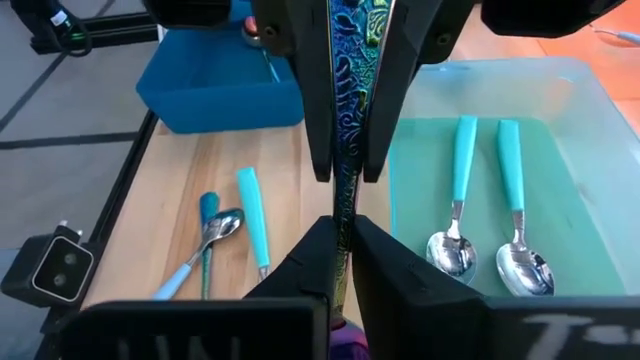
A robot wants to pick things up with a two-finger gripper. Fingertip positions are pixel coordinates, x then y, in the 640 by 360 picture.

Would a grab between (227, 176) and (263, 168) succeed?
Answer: No

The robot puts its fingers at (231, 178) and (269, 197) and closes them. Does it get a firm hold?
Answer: No

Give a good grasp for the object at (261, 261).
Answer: [[232, 202], [269, 190]]

